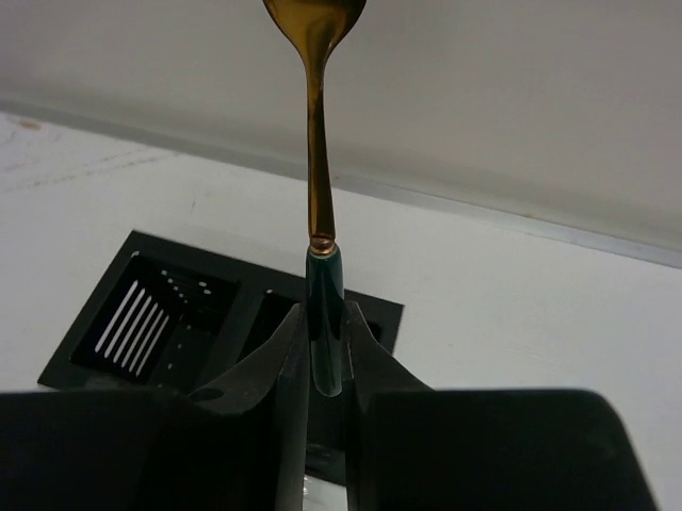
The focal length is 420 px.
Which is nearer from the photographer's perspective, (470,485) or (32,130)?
(470,485)

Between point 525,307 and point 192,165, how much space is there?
0.383 m

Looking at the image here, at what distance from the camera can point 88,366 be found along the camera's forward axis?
9.74 inches

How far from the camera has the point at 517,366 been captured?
14.77 inches

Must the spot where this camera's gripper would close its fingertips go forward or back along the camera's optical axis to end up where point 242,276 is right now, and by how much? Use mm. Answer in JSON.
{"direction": "forward", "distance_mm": 115}

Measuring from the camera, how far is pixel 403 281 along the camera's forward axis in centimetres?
41.2

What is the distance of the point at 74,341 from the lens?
241 mm

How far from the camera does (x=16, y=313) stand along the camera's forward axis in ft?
1.252

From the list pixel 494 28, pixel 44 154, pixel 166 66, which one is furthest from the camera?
pixel 44 154

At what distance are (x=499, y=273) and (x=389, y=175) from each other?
162 mm

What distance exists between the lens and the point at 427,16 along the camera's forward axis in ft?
1.017

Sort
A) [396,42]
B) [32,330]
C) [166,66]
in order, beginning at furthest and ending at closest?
[166,66] > [32,330] > [396,42]

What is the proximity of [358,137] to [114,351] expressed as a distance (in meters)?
0.301

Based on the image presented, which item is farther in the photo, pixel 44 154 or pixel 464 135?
pixel 44 154

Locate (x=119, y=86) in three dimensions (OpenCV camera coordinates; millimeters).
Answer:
(-247, -190, 462)

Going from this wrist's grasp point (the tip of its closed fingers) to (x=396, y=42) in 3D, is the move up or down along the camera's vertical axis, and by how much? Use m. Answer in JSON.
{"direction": "up", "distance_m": 0.192}

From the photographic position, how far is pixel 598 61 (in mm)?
307

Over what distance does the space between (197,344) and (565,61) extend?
0.365 metres

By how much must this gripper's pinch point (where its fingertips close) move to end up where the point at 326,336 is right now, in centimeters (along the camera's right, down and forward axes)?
(0.1, 0.2, -3.6)

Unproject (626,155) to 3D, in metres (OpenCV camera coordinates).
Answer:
(0.254, -0.092, 0.374)

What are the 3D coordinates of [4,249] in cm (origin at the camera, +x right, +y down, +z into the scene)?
(-33.6, -0.9, 41.3)

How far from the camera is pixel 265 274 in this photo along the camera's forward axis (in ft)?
0.871

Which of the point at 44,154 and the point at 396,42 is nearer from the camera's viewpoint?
the point at 396,42

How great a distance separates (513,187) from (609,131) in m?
0.107

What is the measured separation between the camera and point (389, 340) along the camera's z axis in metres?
0.248

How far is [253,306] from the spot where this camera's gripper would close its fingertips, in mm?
117

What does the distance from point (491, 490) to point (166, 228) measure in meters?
0.448
